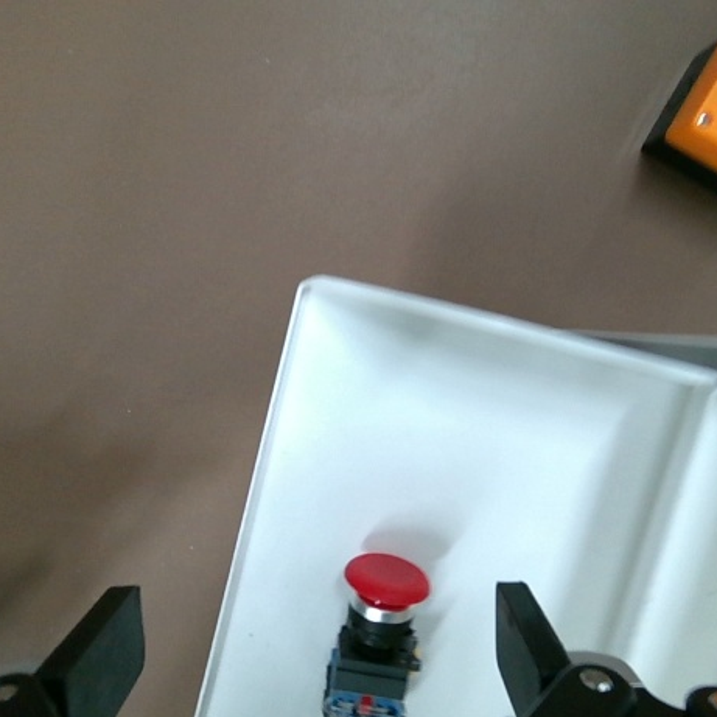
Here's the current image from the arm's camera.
In this image, the red-capped button located at [388, 582] sits on the gripper's right.
The forward offset of the red-capped button located at [388, 582] from the gripper's fingertips along the approach axis is 3 inches.
